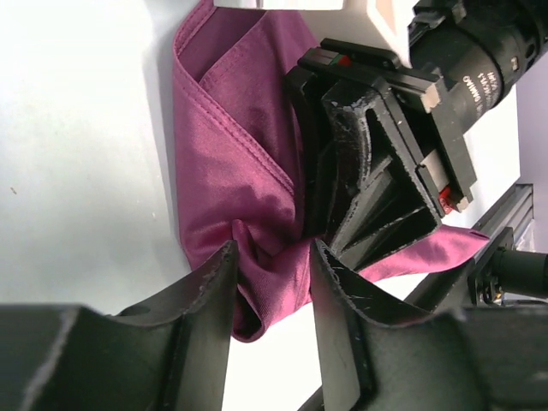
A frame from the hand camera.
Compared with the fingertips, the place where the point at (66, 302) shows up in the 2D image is lower.
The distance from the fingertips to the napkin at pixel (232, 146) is 1.9 in.
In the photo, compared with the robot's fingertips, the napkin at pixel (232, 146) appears higher.
